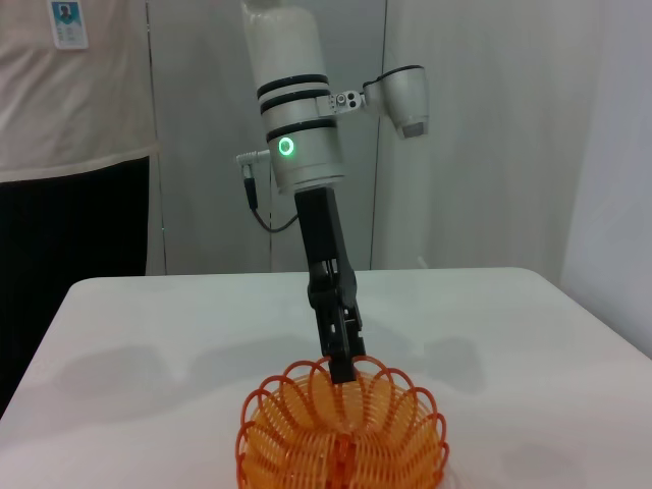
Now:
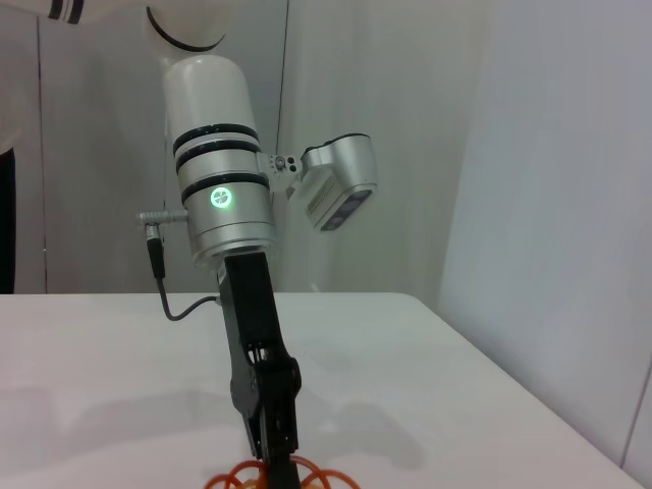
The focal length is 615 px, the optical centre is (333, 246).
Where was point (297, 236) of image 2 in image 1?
[402, 211]
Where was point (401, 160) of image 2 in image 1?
[516, 127]
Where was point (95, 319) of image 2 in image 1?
[214, 299]
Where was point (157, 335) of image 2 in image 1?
[273, 315]
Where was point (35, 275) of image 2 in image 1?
[155, 254]
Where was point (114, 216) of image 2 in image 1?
[224, 196]
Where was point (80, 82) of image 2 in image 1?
[189, 67]
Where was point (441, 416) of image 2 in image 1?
[572, 403]
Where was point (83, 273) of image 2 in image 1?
[197, 251]
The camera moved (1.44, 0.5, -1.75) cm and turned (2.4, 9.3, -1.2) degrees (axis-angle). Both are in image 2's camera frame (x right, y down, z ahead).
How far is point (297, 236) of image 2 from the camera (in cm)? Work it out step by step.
Same point in image 1: (402, 211)
Lens distortion: small
Without the rotation = (402, 211) rotated by (-2.4, -9.3, 1.2) degrees = (302, 237)
Shift in x = 302 - 297 = 5 px, too small to triangulate
Depth by eye ~ 175.4 cm
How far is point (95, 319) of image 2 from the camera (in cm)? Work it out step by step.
Same point in image 1: (214, 299)
Lens distortion: small
Without the rotation = (214, 299) rotated by (-2.4, -9.3, 1.2) degrees = (104, 324)
Shift in x = 104 - 95 = 9 px, too small to triangulate
Depth by eye ~ 69.0 cm
